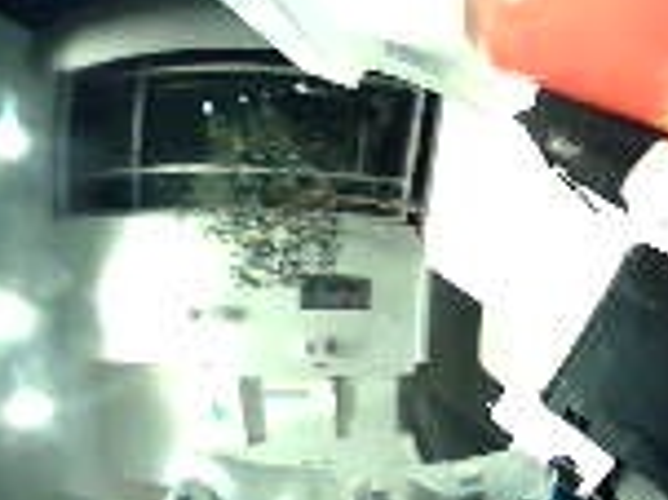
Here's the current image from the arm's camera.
If I'm looking through this camera, how far away is the spot at pixel (303, 488)? No need to be exact.
Around 0.4m

Find the depth of the spot at pixel (334, 387). No need to be exact.
Around 3.8m

How far away from the viewer does the spot at pixel (338, 351) sit? No need to be exact.
Around 3.6m

Using depth, how far is the spot at pixel (280, 334) from the spot at pixel (334, 387)? No need to be exact.
Around 0.9m

How far from the camera would you say the spot at pixel (183, 347) is? No need to be exact.
Around 3.6m

The spot at pixel (378, 280) to the spot at pixel (303, 488), how far? No need to be exact.
Around 3.2m

Estimate the distance between the camera and the spot at pixel (272, 426). No need to be exact.
Around 3.8m

